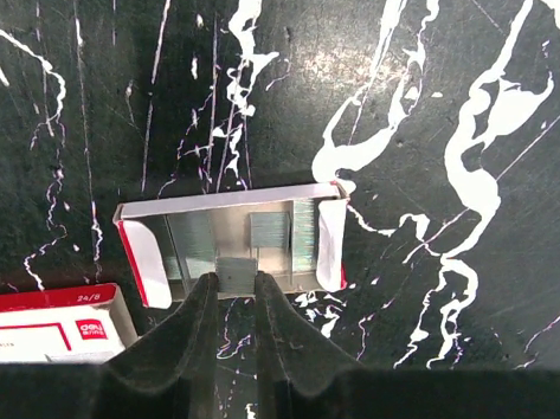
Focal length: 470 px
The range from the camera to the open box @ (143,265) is 0.14 m.
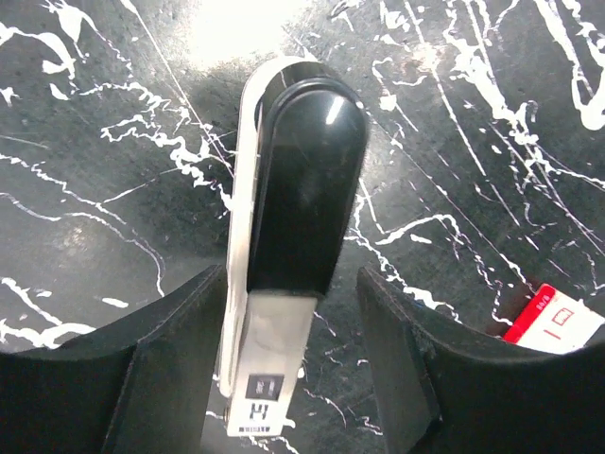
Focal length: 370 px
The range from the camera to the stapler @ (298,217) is 0.10 m.
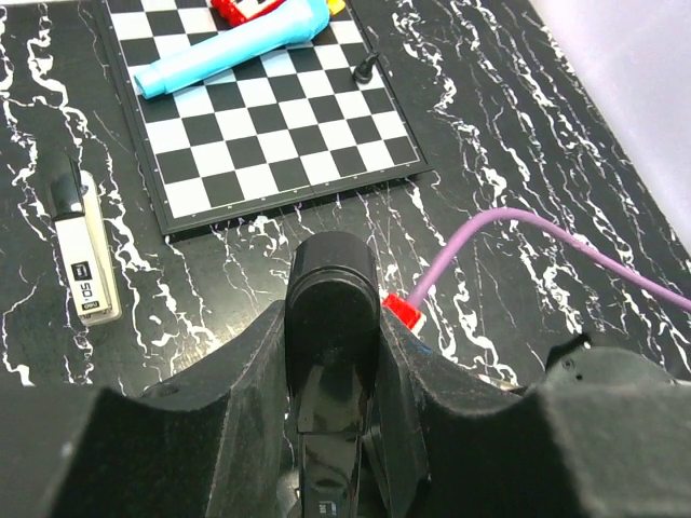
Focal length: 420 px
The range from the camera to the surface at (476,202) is 0.54 m.
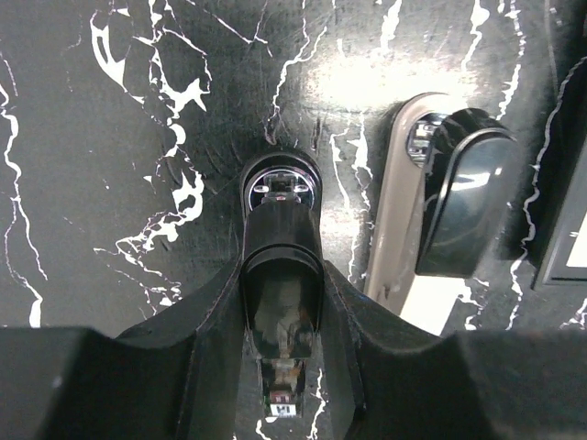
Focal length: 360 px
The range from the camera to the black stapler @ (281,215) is 0.14 m.
